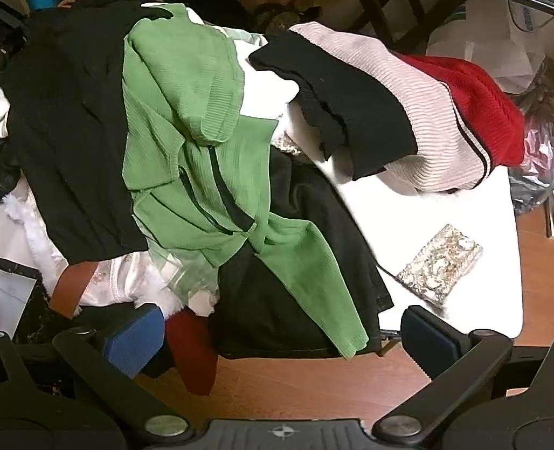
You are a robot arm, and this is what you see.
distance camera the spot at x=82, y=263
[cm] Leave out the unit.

47.6

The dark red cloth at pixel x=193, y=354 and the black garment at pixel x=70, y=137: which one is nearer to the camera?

black garment

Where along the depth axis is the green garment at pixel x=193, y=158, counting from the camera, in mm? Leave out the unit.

413

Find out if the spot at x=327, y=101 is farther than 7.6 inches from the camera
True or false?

True.

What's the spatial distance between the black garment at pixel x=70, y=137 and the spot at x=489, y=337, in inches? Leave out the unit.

18.4

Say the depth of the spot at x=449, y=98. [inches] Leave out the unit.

20.2

